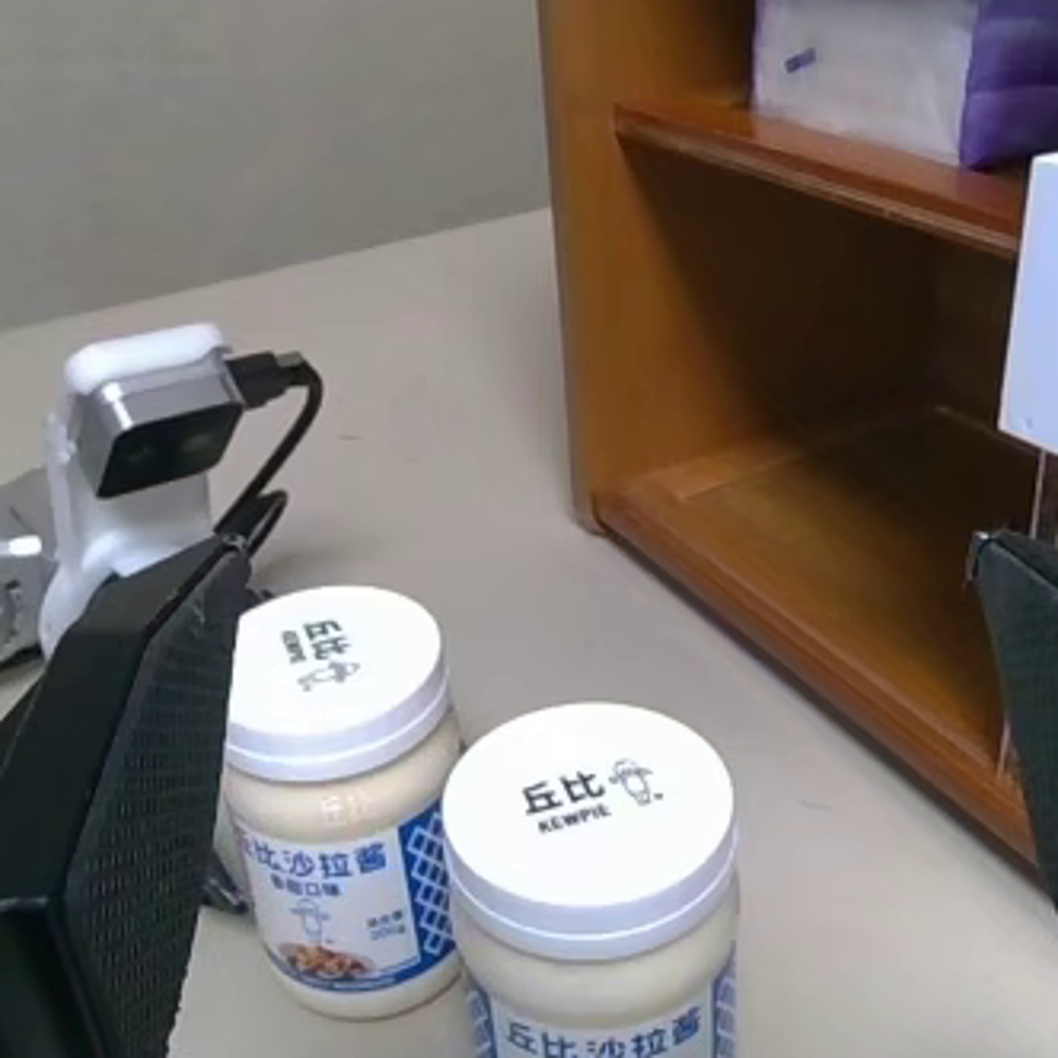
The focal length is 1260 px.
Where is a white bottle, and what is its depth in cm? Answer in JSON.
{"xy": [584, 811], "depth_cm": 23.4}
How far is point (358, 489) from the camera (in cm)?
53.0
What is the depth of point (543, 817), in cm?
23.3
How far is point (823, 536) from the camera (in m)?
0.435
